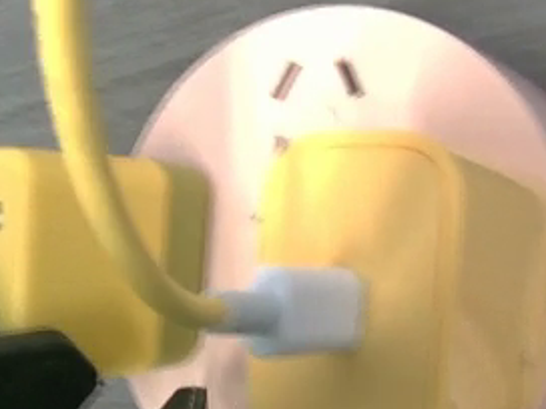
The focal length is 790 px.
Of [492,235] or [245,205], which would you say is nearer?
[492,235]

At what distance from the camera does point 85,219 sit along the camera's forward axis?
5.06 inches

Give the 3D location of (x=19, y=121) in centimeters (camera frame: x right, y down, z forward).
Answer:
(-7.7, -2.5, 24.1)

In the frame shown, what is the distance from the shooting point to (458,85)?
0.130m

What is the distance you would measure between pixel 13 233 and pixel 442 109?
0.237ft

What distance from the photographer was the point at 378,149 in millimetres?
98

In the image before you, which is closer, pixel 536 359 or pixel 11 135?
pixel 536 359

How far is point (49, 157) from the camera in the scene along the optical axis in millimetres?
127

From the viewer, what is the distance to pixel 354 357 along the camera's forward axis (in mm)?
102

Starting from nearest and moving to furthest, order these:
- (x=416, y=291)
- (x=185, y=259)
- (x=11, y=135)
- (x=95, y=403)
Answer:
(x=416, y=291) → (x=185, y=259) → (x=95, y=403) → (x=11, y=135)

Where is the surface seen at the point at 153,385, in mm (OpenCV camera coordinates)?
(-26, 40, 168)

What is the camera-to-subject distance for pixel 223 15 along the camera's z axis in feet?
0.651

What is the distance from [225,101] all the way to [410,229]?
0.068 m

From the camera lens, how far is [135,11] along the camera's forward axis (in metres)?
0.215

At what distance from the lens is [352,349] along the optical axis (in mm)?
102

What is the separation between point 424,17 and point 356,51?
0.035m

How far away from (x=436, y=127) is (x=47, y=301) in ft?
0.228

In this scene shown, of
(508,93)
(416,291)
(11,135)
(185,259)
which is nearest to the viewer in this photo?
(416,291)

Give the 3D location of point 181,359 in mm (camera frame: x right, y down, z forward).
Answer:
(-18, 31, 153)

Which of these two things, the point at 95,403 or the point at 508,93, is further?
the point at 95,403

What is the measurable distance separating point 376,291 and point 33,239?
0.056 m

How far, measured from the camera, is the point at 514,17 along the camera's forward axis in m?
0.158
